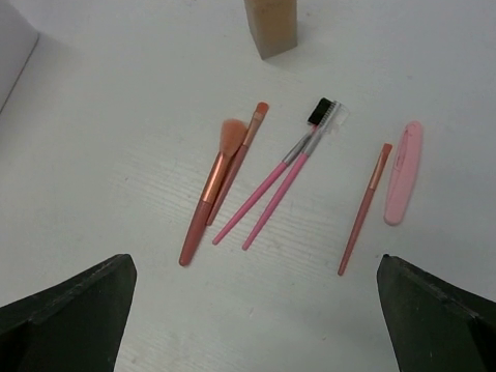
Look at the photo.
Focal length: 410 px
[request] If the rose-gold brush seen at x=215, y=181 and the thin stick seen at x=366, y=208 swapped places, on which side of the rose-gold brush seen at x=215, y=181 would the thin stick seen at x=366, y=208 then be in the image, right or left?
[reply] Left.
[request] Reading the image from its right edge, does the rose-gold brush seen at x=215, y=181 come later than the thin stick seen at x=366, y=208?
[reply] Yes.
